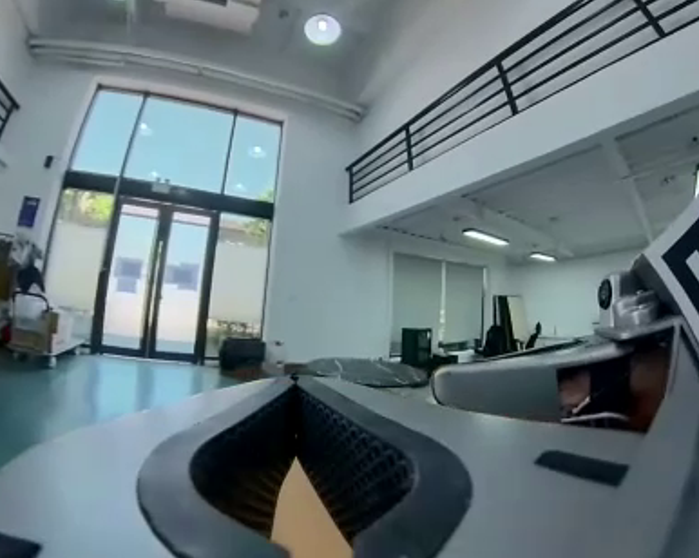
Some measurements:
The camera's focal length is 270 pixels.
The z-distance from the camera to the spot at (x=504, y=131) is 7.1ft.
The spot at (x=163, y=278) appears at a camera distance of 11.1ft.
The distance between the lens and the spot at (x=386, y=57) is 12.1ft.
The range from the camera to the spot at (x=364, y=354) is 15.6ft.
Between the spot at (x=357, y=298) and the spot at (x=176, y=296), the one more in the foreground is the spot at (x=176, y=296).
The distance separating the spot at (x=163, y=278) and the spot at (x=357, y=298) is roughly 10.2ft.
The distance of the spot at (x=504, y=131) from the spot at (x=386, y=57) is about 9.3ft.
